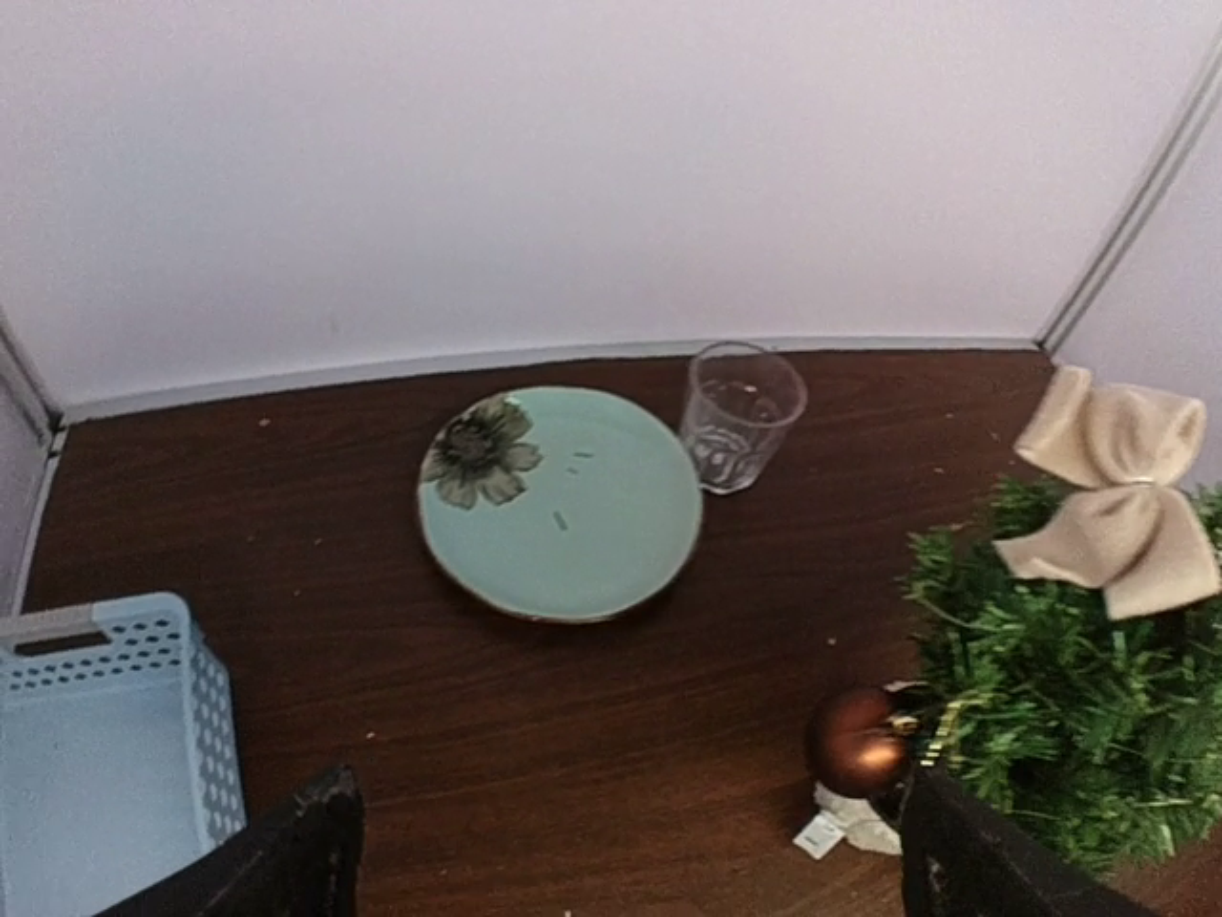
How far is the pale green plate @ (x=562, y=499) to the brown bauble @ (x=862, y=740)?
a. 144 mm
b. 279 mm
b
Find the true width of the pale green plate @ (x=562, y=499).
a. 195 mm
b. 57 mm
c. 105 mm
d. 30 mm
a
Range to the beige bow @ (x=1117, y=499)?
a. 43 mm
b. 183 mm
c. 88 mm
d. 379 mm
b
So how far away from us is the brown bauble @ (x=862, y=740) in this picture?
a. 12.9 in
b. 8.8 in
b
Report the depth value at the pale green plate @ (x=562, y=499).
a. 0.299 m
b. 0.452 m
b
